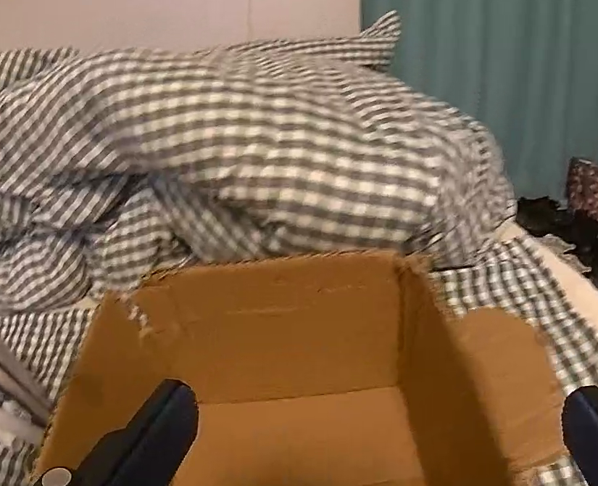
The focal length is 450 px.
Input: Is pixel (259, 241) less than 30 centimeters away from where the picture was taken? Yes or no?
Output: no
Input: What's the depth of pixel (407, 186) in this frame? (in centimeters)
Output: 36.5 centimeters, roughly.
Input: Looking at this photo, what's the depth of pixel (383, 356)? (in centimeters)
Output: Close to 38.3 centimeters.
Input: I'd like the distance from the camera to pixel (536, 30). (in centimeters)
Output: The camera is 134.2 centimeters from pixel (536, 30).
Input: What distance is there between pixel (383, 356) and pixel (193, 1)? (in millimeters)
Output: Somewhere around 1225 millimeters.
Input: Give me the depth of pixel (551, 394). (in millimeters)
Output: 182 millimeters from the camera.
